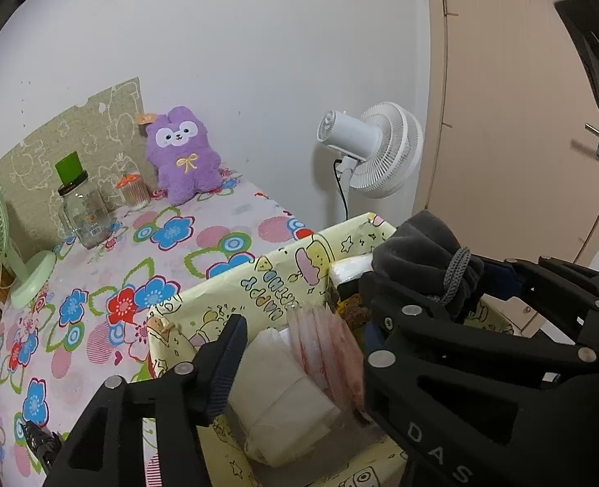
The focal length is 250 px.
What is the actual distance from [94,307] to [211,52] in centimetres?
57.2

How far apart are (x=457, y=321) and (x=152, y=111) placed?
0.64m

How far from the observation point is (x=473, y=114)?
2.345 ft

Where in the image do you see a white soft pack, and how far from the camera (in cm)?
[285, 403], 13.4 cm

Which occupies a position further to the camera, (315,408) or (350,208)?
(350,208)

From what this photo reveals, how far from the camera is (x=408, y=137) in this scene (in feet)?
1.79

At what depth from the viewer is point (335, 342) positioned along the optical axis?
0.18m

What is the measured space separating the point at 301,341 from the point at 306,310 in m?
0.03

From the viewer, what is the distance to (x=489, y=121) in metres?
0.67

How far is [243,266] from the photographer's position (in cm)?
17.1

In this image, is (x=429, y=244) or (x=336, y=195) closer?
(x=429, y=244)

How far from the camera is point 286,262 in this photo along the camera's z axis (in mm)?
184

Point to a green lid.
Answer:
(70, 168)

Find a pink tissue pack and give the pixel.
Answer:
(327, 354)

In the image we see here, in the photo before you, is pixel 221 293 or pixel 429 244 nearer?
pixel 429 244

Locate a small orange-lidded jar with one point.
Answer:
(133, 191)

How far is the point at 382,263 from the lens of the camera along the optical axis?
0.382 feet

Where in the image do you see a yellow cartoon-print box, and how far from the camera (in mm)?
(285, 268), 185 mm

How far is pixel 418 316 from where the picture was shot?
74 millimetres

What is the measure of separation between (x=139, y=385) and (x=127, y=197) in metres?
0.52

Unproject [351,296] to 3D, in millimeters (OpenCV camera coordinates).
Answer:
(39, 40, 186)

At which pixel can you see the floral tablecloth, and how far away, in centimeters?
(108,280), 31.1 centimeters

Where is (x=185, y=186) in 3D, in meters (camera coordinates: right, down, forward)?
(-0.220, -0.110, 0.445)
